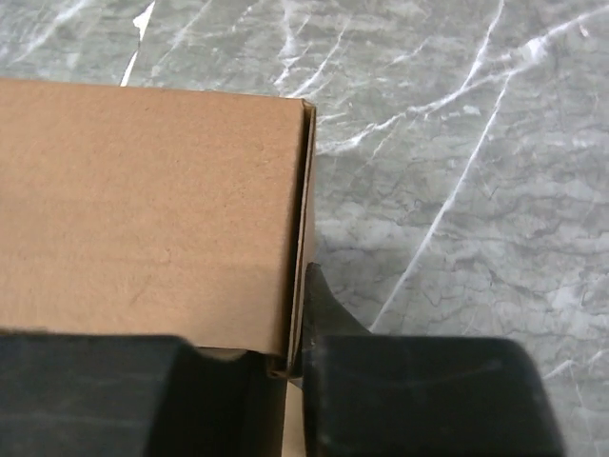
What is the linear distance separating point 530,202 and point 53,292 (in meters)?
0.202

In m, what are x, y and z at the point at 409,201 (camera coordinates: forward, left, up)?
(0.193, -0.050, 0.013)

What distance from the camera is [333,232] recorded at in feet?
0.626

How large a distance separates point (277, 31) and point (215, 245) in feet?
0.619

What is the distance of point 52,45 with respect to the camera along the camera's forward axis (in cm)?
22.8

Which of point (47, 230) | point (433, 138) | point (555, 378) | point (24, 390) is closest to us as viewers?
point (24, 390)

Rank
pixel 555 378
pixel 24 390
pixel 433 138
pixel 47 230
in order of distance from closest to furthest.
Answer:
pixel 24 390 < pixel 47 230 < pixel 555 378 < pixel 433 138

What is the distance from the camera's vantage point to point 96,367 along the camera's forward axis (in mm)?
32

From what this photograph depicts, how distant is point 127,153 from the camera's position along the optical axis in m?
0.083

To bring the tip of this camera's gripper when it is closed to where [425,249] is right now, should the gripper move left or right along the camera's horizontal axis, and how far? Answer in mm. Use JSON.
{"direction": "right", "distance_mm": 62}

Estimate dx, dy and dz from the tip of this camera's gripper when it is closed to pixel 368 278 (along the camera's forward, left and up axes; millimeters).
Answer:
(35, -33, -7)

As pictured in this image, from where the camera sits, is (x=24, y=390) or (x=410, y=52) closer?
(x=24, y=390)

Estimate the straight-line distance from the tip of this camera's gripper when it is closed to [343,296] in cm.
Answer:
4.2

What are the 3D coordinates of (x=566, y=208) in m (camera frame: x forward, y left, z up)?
(0.188, -0.129, 0.009)

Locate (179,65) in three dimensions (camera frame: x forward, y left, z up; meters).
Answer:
(0.220, 0.078, 0.095)

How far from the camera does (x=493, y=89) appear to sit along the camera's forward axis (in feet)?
0.675

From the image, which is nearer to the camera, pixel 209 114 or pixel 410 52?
pixel 209 114

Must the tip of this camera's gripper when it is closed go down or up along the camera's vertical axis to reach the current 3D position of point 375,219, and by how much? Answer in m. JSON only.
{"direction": "up", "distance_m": 0.022}

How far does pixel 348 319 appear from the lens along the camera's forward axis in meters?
0.089

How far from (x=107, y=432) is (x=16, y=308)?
5.7 centimetres

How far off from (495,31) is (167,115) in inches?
8.22

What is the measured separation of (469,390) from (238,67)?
22.2 centimetres

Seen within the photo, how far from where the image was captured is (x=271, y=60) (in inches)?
8.55

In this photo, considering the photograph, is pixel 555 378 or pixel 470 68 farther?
pixel 470 68

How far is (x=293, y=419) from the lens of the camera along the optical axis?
0.550 feet

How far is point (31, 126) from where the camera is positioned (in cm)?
8.5
